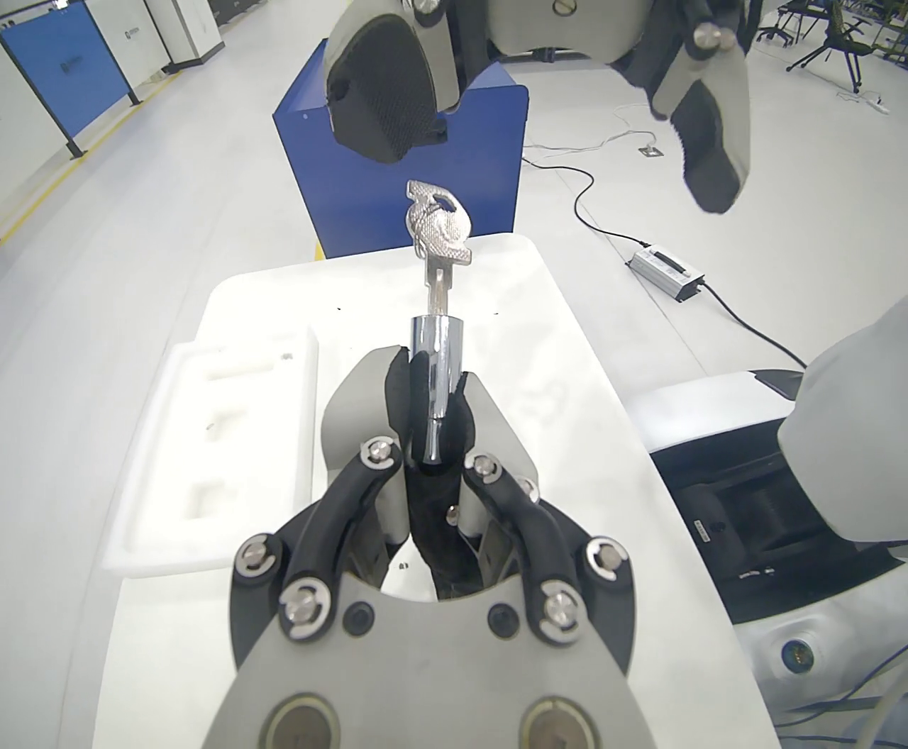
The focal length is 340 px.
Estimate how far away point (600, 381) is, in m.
0.442
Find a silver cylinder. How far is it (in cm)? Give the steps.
Position in the image: (436, 334)
Edges: (431, 464), (438, 315)
Size in the image = √((438 − 431)² + (464 − 315)²) = 149 px
Actual size ≈ 5.0 cm
Depth = focal length × actual size / size in the image = 340 × 5.0 / 149 = 11.4 cm
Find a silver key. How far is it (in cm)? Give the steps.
Position in the image: (440, 225)
Edges: (415, 250), (467, 237)
Size in the image = √((467 − 415)² + (250 − 237)²) = 54 px
Actual size ≈ 2.0 cm
Depth = focal length × actual size / size in the image = 340 × 2.0 / 54 = 12.6 cm
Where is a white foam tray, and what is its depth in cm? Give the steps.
Position in the image: (222, 464)
Edges: (136, 450), (312, 458)
Size in the image = √((312 − 136)² + (458 − 450)²) = 176 px
Actual size ≈ 21.6 cm
Depth = focal length × actual size / size in the image = 340 × 21.6 / 176 = 41.7 cm
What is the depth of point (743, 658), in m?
0.265
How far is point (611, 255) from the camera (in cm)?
151.1
